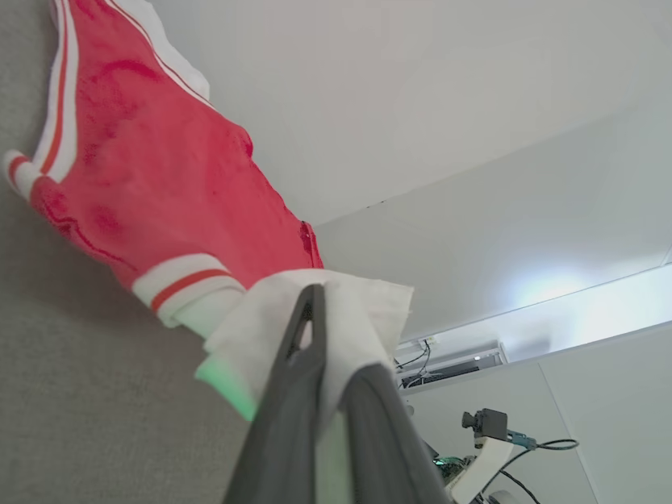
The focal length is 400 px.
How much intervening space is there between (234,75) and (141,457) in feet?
1.808

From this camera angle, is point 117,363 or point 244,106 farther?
point 244,106

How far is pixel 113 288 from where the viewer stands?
0.668 feet

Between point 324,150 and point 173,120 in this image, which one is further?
point 324,150

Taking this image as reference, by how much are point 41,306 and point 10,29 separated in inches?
5.73

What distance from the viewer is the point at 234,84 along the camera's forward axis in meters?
0.610

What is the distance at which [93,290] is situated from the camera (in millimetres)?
193

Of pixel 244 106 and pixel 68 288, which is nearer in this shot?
pixel 68 288

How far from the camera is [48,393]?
0.538ft

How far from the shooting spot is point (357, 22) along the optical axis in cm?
54.8

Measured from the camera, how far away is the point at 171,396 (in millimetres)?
223

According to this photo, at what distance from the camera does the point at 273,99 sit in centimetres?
64.1

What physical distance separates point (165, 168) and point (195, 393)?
144 millimetres

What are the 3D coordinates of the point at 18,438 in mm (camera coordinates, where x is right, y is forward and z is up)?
(-123, 151, -72)

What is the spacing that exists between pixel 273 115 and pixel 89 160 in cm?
49.8

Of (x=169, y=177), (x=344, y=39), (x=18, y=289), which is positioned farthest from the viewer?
(x=344, y=39)

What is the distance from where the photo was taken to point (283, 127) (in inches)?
27.26

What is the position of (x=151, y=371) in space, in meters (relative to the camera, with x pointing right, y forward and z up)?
(-0.099, 0.214, -0.064)

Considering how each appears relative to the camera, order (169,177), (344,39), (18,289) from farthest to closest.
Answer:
(344,39) → (169,177) → (18,289)

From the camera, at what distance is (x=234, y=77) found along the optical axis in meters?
0.601

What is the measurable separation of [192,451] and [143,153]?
17.9 centimetres

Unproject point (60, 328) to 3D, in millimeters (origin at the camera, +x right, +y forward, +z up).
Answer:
(-122, 174, -34)

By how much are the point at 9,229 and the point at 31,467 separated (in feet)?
0.318
